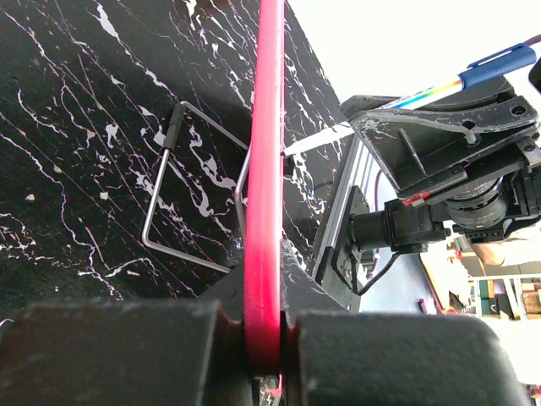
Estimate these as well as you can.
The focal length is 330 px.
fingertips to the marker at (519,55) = 0.19 metres
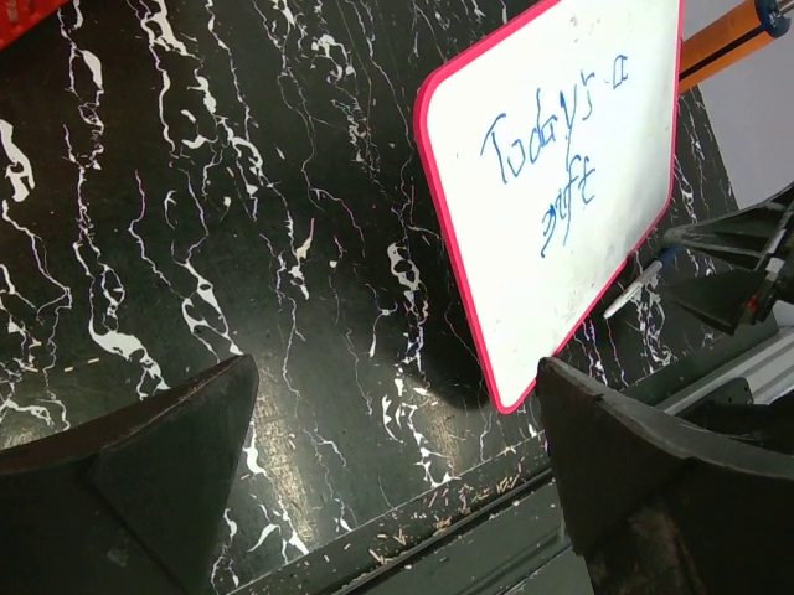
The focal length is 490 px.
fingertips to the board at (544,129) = 0.24 metres
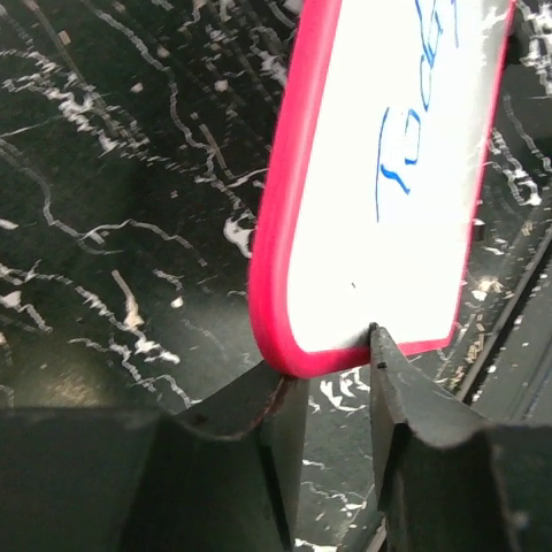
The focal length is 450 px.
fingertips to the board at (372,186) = 0.05 metres
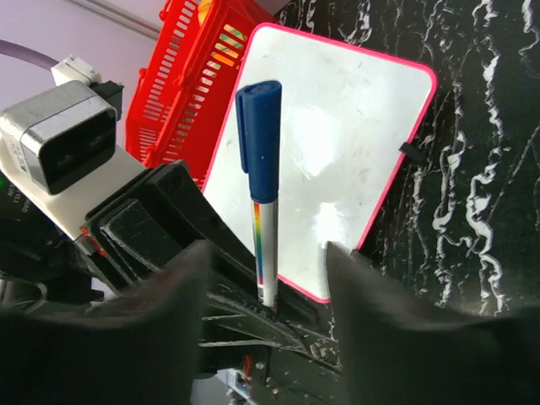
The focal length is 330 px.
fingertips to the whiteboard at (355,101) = 0.35 metres
